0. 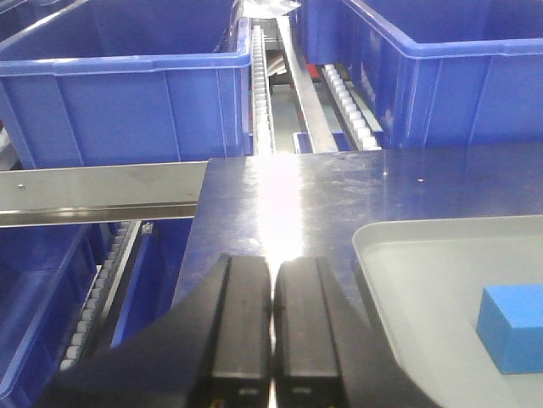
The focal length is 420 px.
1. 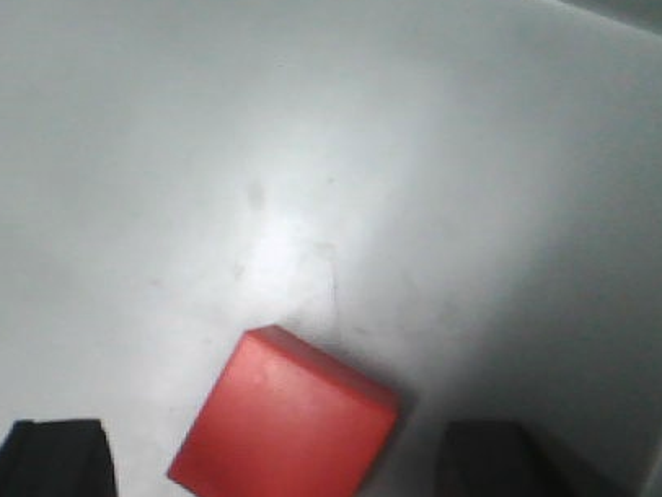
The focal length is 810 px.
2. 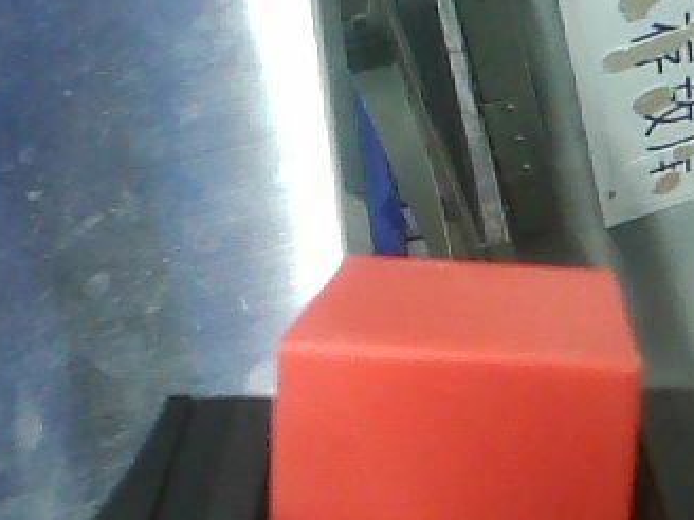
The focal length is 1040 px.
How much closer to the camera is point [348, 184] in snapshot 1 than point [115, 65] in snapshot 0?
0.31 metres
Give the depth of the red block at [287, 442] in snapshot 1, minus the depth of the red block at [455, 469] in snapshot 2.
0.07 metres
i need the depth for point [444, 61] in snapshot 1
approximately 0.19 metres
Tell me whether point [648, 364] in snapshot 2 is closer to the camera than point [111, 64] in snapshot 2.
no
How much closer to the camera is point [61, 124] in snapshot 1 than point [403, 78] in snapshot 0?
0.34 metres
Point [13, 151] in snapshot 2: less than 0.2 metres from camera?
no
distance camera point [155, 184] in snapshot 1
approximately 0.20 metres
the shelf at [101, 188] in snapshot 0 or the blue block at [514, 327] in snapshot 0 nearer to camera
the blue block
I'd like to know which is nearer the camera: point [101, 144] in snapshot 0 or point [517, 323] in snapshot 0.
point [517, 323] in snapshot 0
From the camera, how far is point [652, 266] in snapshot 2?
approximately 1.18 metres
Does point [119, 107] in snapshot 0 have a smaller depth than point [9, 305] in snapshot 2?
no
